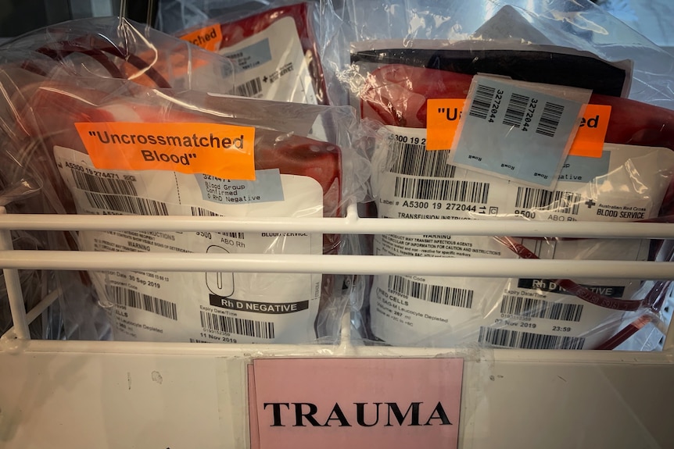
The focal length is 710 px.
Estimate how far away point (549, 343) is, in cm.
27.3
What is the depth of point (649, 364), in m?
0.257
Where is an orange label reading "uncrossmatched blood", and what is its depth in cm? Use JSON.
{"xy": [172, 147], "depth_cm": 25.1}
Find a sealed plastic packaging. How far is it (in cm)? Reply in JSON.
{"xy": [201, 181], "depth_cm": 25.5}
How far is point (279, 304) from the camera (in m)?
0.268
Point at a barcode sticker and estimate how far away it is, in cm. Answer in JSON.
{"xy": [518, 130], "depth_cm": 25.6}
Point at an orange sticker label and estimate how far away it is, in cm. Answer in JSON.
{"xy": [453, 112], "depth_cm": 25.8}
